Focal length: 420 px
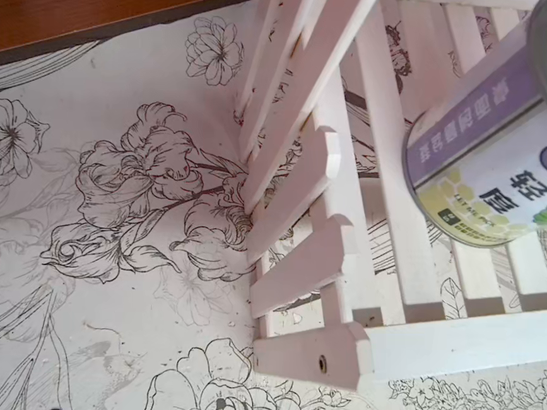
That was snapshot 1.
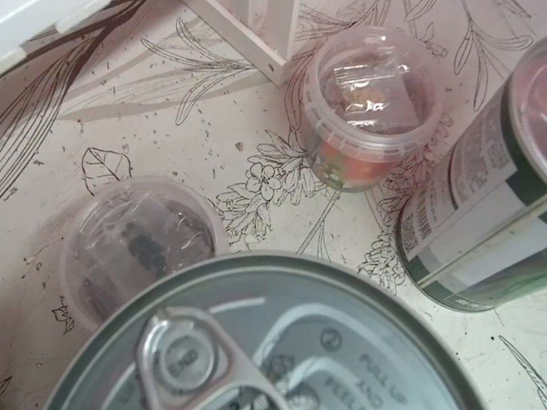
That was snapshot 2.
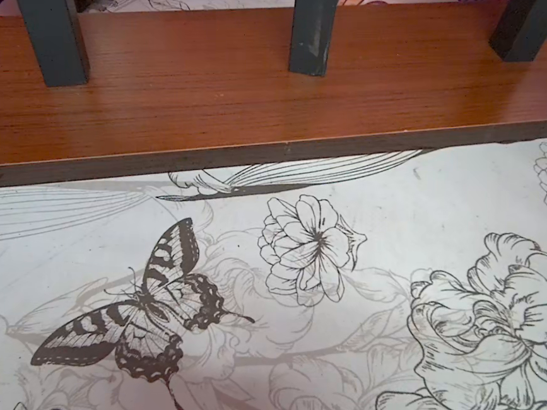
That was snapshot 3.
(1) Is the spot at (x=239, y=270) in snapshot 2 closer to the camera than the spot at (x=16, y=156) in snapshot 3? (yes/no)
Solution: Yes
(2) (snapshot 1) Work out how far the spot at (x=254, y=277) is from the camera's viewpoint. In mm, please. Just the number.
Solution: 314
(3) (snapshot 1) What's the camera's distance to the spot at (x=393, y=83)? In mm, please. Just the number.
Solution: 230
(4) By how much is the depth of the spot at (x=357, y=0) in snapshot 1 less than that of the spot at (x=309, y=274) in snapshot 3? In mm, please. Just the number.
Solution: 75
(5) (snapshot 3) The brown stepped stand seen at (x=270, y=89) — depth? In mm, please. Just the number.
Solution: 272
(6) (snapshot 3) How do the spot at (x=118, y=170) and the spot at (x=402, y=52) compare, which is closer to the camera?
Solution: spot at (x=118, y=170)
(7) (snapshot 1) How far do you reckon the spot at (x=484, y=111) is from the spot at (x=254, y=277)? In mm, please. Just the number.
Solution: 199
